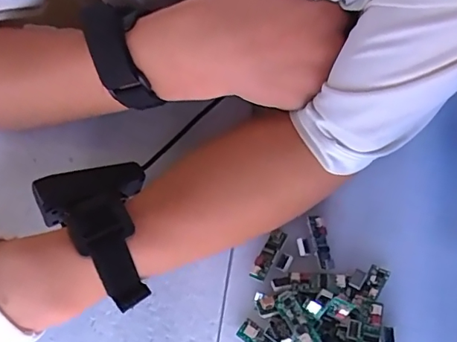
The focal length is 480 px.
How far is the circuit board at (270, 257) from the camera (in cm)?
34.6
